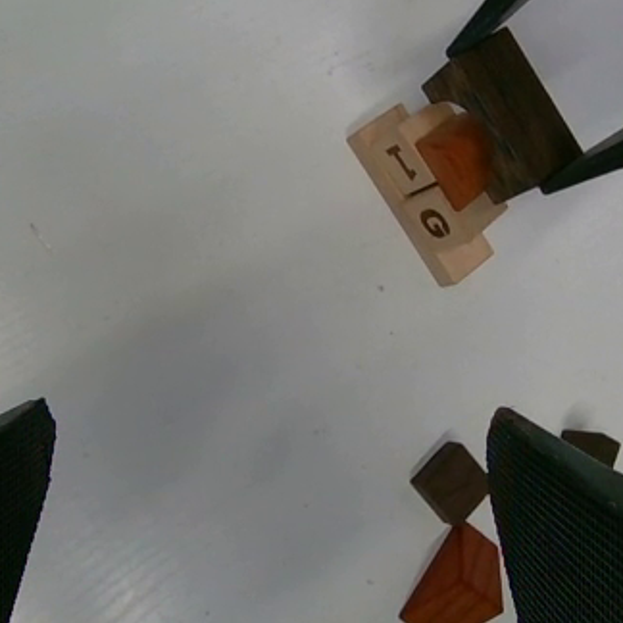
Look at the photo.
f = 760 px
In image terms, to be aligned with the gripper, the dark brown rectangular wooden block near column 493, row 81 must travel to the left.
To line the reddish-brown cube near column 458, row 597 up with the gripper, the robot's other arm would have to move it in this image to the left.
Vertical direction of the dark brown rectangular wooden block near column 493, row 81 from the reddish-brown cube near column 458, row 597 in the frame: up
